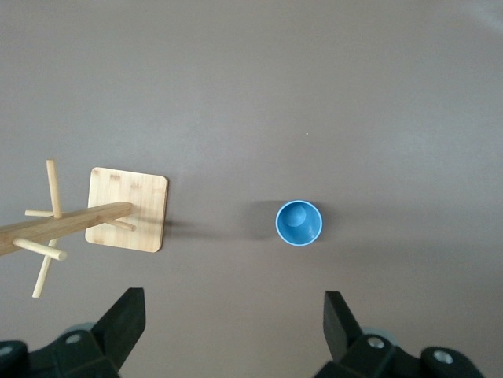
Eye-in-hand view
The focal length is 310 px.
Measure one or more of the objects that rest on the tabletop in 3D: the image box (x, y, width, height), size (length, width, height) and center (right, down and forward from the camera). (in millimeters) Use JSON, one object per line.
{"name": "blue cup", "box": [276, 200, 46, 46], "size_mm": [82, 70, 85], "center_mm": [88, 63, 583]}

